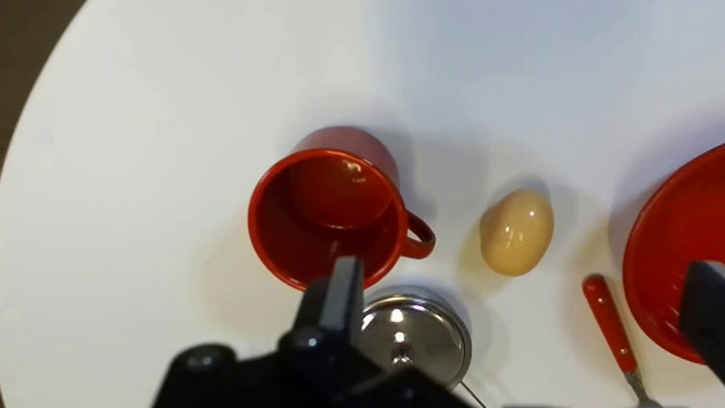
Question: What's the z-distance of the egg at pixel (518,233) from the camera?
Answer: About 37.4 centimeters from the camera.

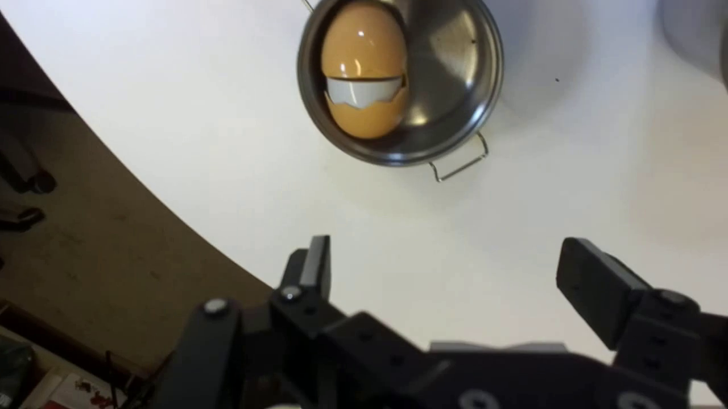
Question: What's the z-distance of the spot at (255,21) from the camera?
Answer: About 24.2 centimeters from the camera.

